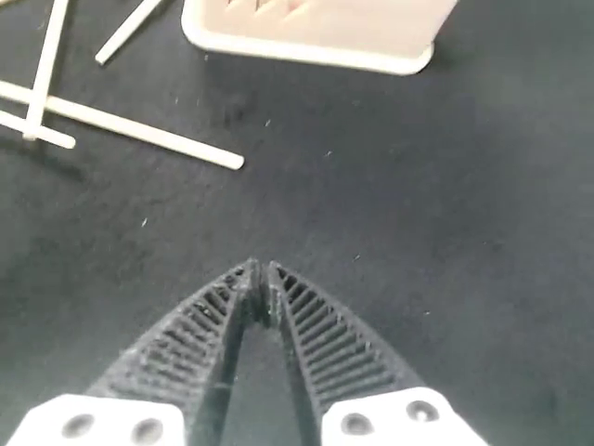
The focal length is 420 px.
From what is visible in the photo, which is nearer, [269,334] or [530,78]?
[269,334]

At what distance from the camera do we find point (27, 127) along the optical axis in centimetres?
20.5

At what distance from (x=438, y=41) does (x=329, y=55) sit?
7.4cm

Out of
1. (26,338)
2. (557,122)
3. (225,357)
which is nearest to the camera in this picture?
(225,357)

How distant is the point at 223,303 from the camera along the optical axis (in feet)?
0.369

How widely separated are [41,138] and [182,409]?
7.28 inches

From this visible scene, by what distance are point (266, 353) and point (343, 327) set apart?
0.309 ft

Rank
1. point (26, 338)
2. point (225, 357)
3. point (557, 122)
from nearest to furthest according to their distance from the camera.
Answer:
1. point (225, 357)
2. point (26, 338)
3. point (557, 122)

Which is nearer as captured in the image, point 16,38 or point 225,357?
point 225,357

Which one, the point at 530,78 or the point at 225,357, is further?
the point at 530,78

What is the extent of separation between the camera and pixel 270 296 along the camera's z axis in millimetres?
124

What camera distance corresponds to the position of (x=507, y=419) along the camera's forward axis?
0.189 m

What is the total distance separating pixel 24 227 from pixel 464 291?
21.1cm

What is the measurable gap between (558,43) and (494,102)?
2.86 inches

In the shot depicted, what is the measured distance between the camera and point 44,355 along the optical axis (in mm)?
178

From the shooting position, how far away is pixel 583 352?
204 mm

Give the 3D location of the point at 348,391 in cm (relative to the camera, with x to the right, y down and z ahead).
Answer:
(1.1, 3.5, 8.5)

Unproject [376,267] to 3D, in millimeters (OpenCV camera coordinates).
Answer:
(41, 24, 207)

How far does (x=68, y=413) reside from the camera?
7.5 centimetres

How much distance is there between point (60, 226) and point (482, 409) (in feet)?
0.688

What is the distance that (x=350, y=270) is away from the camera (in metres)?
0.205

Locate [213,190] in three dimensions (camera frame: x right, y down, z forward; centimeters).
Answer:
(-3.9, -1.3, 21.1)

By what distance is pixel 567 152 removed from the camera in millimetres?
243
